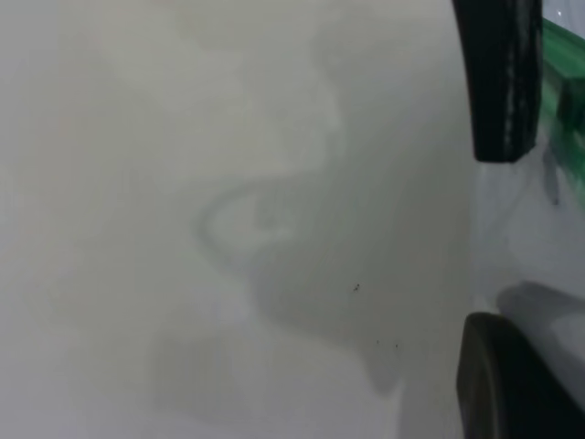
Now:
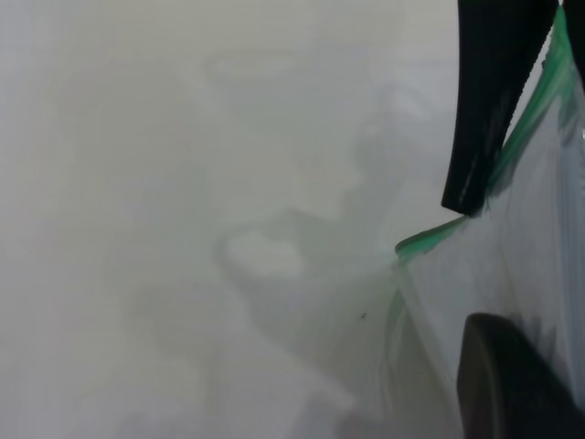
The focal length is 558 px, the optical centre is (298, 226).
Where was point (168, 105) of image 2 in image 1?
[94, 79]
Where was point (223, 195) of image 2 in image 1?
[175, 177]
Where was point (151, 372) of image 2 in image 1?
[136, 410]
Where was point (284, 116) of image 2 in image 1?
[226, 58]
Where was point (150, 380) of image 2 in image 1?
[136, 420]
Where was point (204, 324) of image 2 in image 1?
[182, 340]
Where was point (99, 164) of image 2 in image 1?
[32, 173]
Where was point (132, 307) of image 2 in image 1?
[102, 339]
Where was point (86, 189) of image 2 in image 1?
[25, 209]
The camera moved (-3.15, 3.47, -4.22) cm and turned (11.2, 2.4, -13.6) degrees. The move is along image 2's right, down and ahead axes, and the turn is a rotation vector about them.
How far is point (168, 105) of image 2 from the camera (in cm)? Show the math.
Same point in image 1: (94, 79)
Lens distortion: small
With the camera's turn undone = (94, 79) rotated by (-11.2, -2.4, 13.6) degrees = (103, 144)
Parallax in x = 103 - 168 = -65 px
Pixels from centre = 103 - 298 = -195 px
Depth = (focal length · move right - pixels from centre · move ahead) / parallax = (558 · (-3.15) - (-195) · (-4.22)) / (-65) = (-1757.7 - 822.9) / (-65) = -2580.6 / (-65) = 39.7 cm
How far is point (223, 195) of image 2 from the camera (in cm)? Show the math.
Same point in image 1: (175, 177)
Lens distortion: small
With the camera's turn undone = (175, 177) rotated by (-11.2, -2.4, 13.6) degrees = (153, 255)
Parallax in x = 153 - 223 = -70 px
Pixels from centre = 153 - 298 = -145 px
Depth = (focal length · move right - pixels from centre · move ahead) / parallax = (558 · (-3.15) - (-145) · (-4.22)) / (-70) = (-1757.7 - 611.9) / (-70) = -2369.6 / (-70) = 33.9 cm
